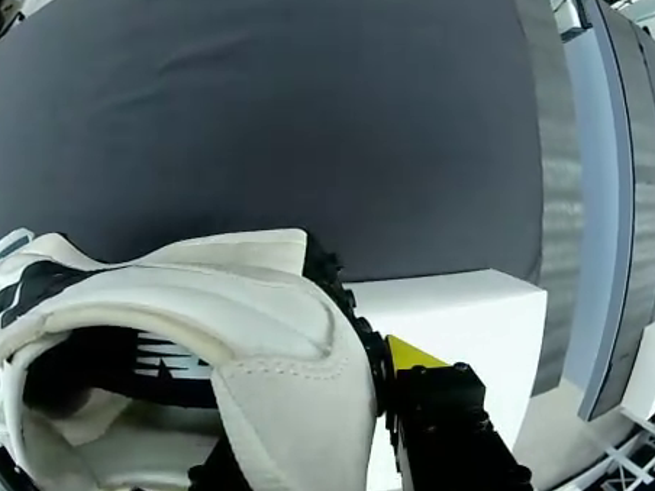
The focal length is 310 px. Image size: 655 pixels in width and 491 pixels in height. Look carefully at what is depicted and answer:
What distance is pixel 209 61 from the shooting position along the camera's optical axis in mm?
385

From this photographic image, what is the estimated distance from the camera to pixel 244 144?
0.408 metres

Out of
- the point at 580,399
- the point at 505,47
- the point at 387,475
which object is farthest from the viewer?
the point at 580,399

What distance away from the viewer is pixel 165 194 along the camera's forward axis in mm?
412

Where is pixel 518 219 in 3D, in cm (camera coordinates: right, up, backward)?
(31.8, 3.9, -44.2)

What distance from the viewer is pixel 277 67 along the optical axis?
15.46 inches

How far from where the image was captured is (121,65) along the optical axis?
1.228 feet

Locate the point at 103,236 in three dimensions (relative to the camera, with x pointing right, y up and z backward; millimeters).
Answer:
(-380, 5, -416)

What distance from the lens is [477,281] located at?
0.387 meters

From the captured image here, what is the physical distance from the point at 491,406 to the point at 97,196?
681 millimetres

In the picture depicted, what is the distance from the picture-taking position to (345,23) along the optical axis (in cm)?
38.6

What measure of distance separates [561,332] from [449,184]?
416 mm

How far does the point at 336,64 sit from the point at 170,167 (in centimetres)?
29.2

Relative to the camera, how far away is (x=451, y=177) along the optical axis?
0.427 metres

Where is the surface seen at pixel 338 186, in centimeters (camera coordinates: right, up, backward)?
(1.5, 8.3, -42.2)

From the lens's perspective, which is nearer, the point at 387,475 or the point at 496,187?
the point at 387,475

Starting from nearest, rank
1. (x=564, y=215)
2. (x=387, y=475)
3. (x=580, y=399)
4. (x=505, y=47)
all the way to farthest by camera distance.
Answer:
(x=387, y=475), (x=505, y=47), (x=564, y=215), (x=580, y=399)

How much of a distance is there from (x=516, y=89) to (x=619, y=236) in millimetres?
509

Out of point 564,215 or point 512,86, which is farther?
point 564,215

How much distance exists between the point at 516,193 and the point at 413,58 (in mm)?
281

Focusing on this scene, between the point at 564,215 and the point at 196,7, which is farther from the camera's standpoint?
the point at 564,215

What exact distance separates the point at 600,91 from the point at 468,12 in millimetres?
498

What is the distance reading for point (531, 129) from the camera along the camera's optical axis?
16.60 inches
